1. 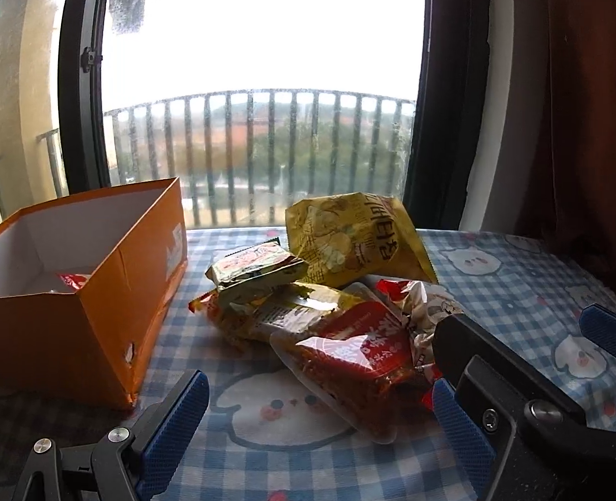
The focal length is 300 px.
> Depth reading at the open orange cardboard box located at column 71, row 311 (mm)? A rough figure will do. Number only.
133
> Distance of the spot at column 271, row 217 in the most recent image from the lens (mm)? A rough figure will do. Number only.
701
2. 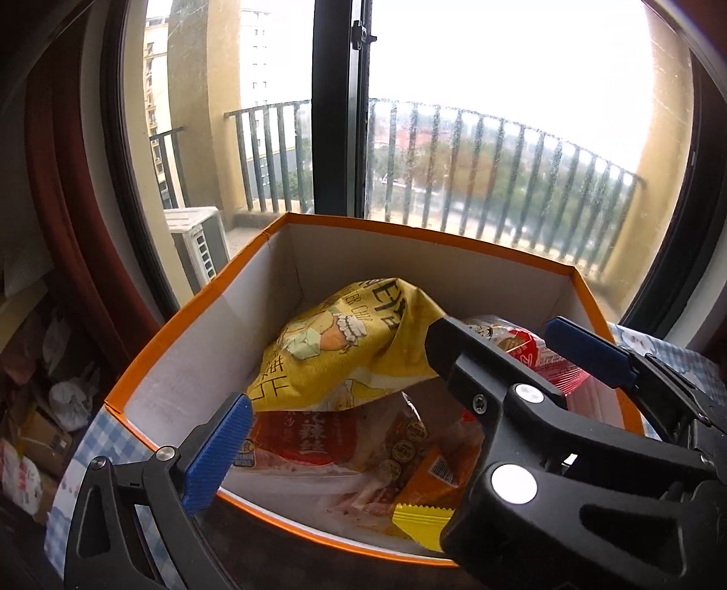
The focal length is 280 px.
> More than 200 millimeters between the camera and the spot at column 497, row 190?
Yep
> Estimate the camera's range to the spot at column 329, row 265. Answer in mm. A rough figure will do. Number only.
300
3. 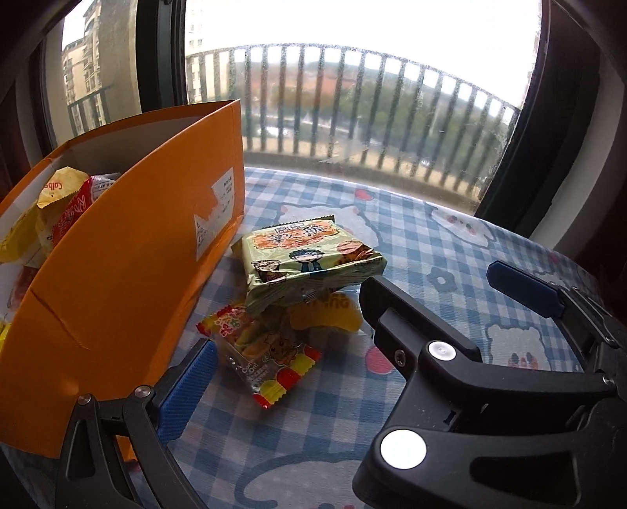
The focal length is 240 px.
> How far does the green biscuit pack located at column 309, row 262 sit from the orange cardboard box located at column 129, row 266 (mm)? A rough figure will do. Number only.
95
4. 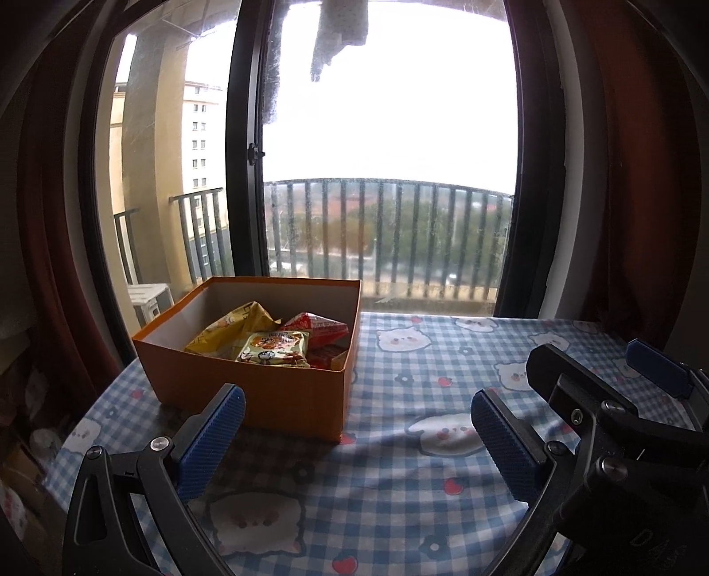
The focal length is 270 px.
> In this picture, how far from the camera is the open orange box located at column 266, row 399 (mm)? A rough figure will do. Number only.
269
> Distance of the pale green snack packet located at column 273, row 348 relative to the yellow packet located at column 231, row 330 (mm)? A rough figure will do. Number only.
89
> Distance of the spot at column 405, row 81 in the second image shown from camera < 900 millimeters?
Yep
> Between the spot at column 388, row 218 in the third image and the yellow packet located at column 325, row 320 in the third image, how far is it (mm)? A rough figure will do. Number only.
149
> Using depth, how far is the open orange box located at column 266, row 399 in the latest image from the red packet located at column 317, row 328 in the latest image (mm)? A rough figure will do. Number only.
129
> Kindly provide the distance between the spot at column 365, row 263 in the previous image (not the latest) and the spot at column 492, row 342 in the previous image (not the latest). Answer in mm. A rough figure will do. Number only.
139
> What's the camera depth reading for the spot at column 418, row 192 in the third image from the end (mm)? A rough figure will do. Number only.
516
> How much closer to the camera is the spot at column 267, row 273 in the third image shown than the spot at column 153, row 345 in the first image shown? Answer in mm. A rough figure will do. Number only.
112
